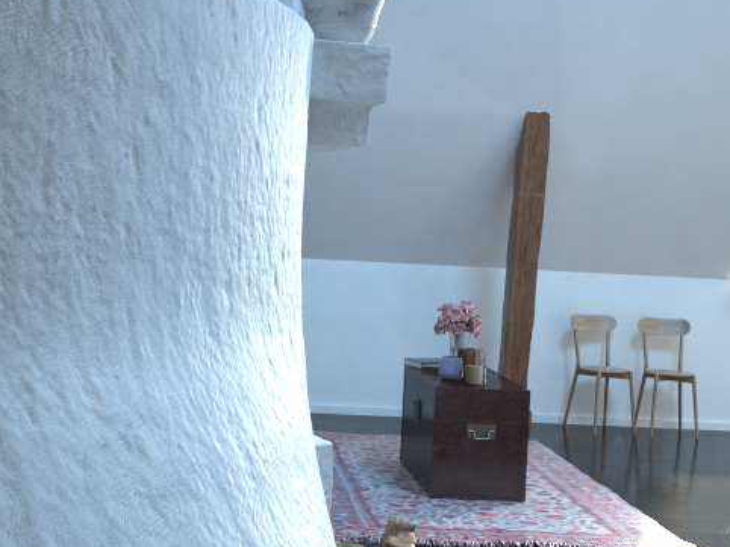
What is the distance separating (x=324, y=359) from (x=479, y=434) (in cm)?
249

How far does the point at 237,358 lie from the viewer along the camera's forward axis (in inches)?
89.3

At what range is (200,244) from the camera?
219 centimetres

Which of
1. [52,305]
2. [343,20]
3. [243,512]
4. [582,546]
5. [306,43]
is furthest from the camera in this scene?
[582,546]

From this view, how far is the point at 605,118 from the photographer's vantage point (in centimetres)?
771

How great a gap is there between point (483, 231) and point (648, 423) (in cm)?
163

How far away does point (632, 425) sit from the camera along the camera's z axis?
8236 mm

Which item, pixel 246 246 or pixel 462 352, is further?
pixel 462 352

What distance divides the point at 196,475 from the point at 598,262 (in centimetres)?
669

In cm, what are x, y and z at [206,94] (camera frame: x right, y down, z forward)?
(-26, -29, 218)

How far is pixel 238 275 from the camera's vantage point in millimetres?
2314

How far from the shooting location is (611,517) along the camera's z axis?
19.0ft

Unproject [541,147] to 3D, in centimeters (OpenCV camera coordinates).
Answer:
(100, -72, 769)

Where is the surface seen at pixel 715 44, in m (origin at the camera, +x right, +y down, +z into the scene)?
(1.91, -1.25, 7.40)

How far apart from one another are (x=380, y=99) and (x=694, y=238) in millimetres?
5726

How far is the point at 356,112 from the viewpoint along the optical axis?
3115 mm

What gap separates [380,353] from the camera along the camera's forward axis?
8.39m

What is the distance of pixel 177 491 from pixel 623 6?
5752mm

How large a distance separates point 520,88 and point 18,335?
5934 millimetres

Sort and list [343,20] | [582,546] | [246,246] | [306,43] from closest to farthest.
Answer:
[246,246]
[306,43]
[343,20]
[582,546]

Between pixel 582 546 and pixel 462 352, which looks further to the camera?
pixel 462 352

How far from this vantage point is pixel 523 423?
19.7 ft

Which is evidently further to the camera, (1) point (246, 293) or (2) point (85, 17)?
(1) point (246, 293)
